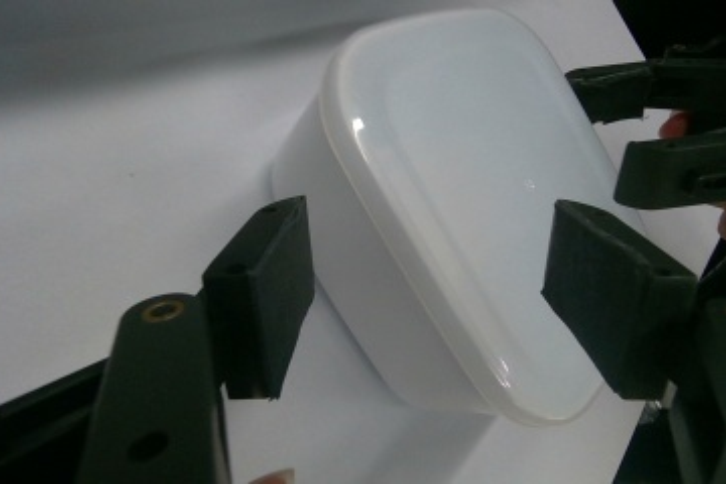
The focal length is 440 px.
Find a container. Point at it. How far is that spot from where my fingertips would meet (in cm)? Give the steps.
Where the fingertips would meet: pixel (420, 223), depth ≈ 10.8 cm
Container: pixel (440, 146), depth ≈ 12.1 cm
Forward = object depth - fingertip depth = 12.1 - 10.8 = 1.3 cm
Right of the fingertips ≈ 0.6 cm
Down from the fingertips ≈ -2.2 cm
Distance = sqrt(forward^2 + right^2 + down^2) = sqrt(1.3^2 + 0.6^2 + (-2.2)^2) = 2.6 cm
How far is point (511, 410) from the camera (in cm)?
11.2
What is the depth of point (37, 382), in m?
0.108
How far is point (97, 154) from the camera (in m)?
0.130
